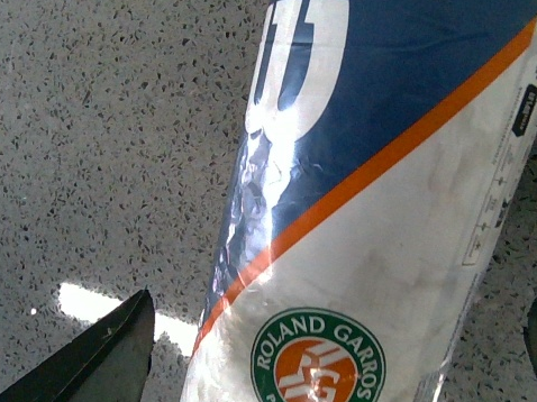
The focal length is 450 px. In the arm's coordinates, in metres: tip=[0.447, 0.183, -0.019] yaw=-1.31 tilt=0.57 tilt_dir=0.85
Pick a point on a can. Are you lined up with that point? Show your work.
Can: at (413, 47)
Spot straight below the gripper: (331, 305)
Gap right in the image ≈ 0.018 m
Gap up in the image ≈ 0.051 m
Image right, in the arm's axes = (cos(yaw), sin(yaw)) = (cos(-1.31), sin(-1.31)) = (0.258, -0.966)
Image up, in the arm's axes = (-sin(yaw), cos(yaw)) = (0.966, 0.258)
Move = gap right · image right + gap up · image up = 0.018 · (0.258, -0.966) + 0.051 · (0.966, 0.258) = (0.054, -0.004) m
Goal = tip + move = (0.447, 0.183) + (0.054, -0.004) = (0.501, 0.179) m
Length of the move = √(0.054² + (-0.004)²) = 0.054 m
Lined up (within 0.02 m)? 0.054 ≥ 0.02, so no
